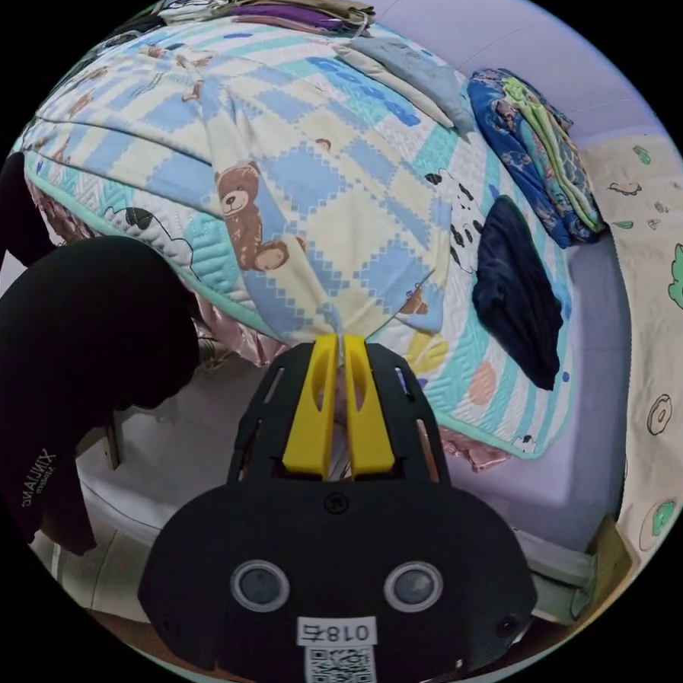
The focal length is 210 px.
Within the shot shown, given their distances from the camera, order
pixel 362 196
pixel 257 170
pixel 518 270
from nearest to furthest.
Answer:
pixel 257 170
pixel 362 196
pixel 518 270

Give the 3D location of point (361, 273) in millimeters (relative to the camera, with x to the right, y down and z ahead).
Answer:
(18, -61, 189)

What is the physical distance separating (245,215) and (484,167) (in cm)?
58.2

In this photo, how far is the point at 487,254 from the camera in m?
0.291

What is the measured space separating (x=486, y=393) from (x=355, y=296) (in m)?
0.266

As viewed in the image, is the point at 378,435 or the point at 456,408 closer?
the point at 378,435

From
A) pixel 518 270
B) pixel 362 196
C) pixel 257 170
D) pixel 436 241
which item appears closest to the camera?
pixel 257 170

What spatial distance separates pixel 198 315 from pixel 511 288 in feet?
1.474

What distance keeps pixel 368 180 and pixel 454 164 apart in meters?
0.276

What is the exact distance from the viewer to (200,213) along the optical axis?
0.146 m

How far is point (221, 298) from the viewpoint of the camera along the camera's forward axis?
18.7 cm

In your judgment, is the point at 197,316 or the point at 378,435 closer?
the point at 378,435

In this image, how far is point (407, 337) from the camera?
222 millimetres

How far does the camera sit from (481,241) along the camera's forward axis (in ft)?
1.014

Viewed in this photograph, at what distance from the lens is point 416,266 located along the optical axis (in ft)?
0.684

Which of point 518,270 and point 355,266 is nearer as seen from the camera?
point 355,266

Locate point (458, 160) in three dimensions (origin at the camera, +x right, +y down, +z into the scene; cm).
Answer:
(24.4, -37.4, 30.9)

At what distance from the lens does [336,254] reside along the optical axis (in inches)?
7.06

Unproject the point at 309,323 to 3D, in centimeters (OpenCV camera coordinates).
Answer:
(-2.8, -1.6, 18.8)

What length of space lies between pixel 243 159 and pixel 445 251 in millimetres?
247

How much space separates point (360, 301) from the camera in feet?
0.631

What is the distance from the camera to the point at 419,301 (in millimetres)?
214

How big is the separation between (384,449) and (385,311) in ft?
0.509
